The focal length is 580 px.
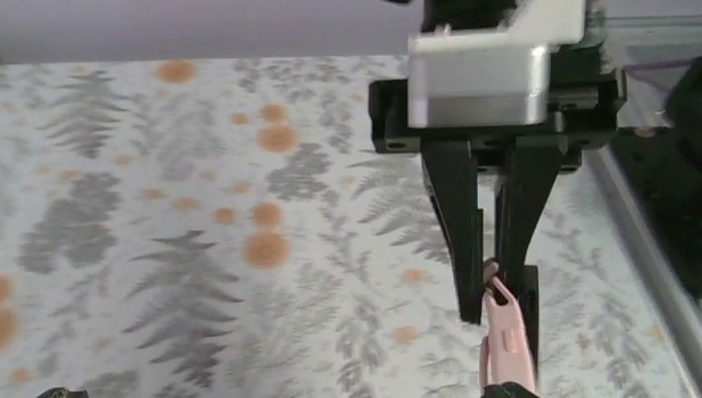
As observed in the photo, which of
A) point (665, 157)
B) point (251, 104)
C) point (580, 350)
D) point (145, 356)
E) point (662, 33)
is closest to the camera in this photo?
point (145, 356)

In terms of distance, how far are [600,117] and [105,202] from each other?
446mm

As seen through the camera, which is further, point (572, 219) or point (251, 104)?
point (251, 104)

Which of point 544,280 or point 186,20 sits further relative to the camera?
point 186,20

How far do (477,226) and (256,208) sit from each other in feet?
1.084

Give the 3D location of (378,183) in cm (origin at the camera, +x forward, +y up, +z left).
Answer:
(57.7, 1.5, -2.5)

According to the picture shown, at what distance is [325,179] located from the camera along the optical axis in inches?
22.67

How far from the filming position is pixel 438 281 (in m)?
0.506

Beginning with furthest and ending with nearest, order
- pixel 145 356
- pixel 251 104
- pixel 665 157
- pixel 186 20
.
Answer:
pixel 186 20
pixel 251 104
pixel 665 157
pixel 145 356

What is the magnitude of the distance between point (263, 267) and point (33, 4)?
18.35 inches

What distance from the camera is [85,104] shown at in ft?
2.061

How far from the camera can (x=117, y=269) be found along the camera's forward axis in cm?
48.7

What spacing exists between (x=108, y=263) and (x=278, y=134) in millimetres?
225

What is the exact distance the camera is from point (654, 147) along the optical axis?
0.614m

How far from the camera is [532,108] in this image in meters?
0.192

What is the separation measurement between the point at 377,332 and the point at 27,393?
0.278 m

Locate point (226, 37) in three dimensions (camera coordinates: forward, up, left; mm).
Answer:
(733, 209, 163)

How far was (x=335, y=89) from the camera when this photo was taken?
2.198 ft

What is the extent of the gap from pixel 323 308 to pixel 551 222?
0.232 m

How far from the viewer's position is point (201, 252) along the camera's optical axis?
50.5cm

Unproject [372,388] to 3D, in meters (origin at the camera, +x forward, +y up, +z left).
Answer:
(0.438, -0.143, -0.015)

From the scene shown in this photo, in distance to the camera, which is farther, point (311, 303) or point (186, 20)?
point (186, 20)

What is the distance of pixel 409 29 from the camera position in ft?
2.496
